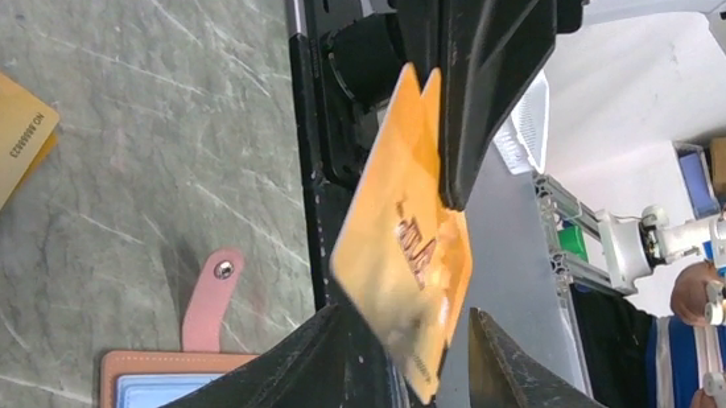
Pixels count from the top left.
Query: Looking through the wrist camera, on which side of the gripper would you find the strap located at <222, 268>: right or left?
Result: left
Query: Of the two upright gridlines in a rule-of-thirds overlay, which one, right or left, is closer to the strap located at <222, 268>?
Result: left
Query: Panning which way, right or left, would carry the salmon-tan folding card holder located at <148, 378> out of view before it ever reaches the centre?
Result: right
